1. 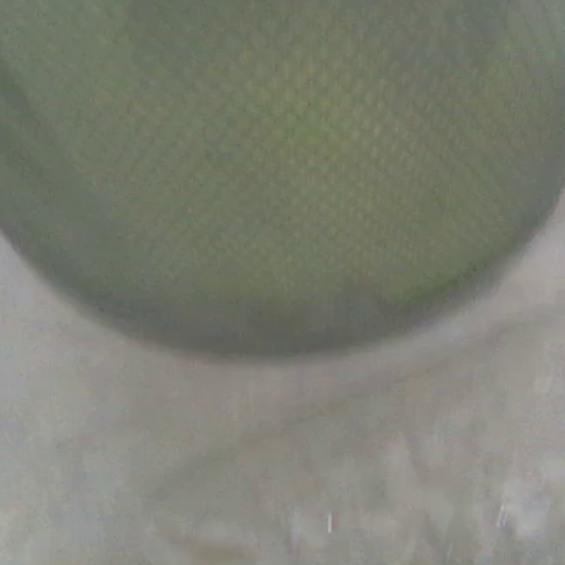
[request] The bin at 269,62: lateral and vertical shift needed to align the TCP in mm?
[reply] 7 mm left and 47 mm up, then it's aligned.
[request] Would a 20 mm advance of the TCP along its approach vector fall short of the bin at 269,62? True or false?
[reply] True.
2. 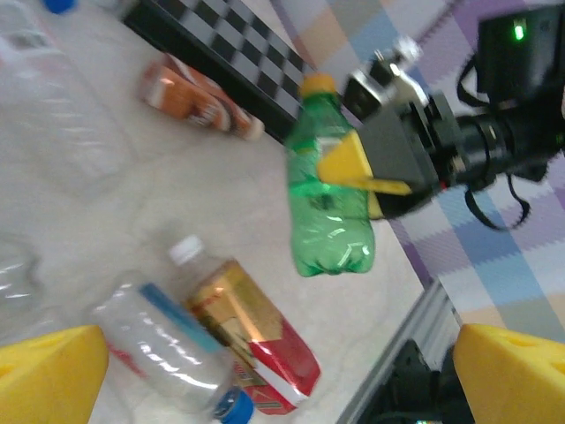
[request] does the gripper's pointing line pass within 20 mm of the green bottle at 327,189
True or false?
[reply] False.
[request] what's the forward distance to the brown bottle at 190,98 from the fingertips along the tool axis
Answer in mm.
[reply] About 328 mm, forward only.
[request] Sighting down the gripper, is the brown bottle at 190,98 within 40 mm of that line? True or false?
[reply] False.
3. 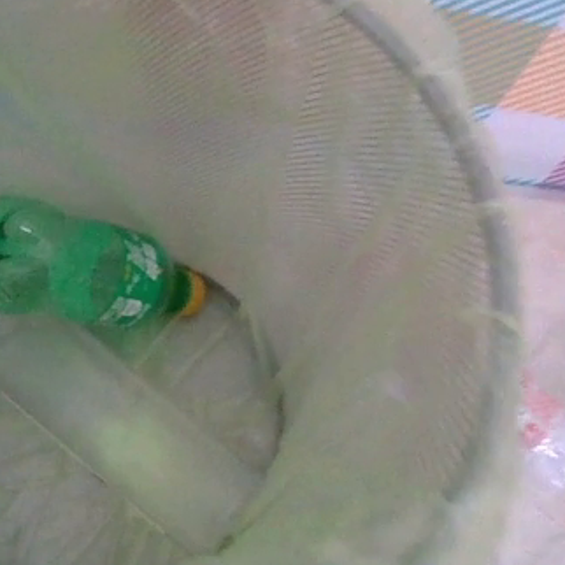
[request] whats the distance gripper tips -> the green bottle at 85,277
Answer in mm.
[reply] The gap is 315 mm.
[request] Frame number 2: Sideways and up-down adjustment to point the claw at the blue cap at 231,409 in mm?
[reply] You'd go 39 mm left and 203 mm down.
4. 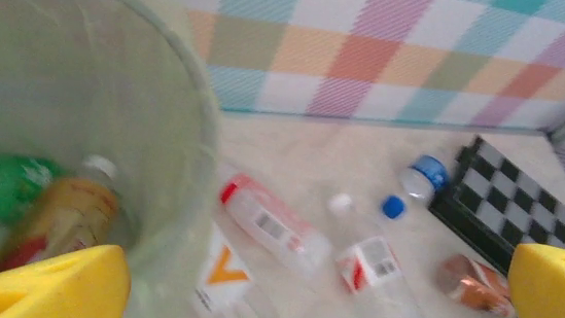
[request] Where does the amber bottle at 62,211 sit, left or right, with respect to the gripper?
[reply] It's left for the amber bottle at 62,211.
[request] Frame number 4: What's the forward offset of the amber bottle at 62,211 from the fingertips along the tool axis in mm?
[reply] 192 mm in the pointing direction.
